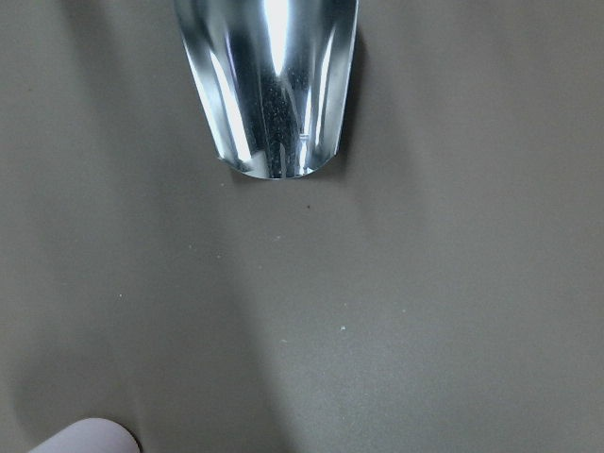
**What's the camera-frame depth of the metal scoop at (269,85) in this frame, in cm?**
around 24.7 cm

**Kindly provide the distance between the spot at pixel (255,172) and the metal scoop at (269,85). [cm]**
around 5.1 cm

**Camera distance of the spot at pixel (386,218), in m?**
around 0.273 m

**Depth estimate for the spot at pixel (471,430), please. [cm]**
around 28.0 cm

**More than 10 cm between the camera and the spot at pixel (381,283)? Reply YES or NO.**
YES

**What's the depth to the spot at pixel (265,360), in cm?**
around 27.9 cm

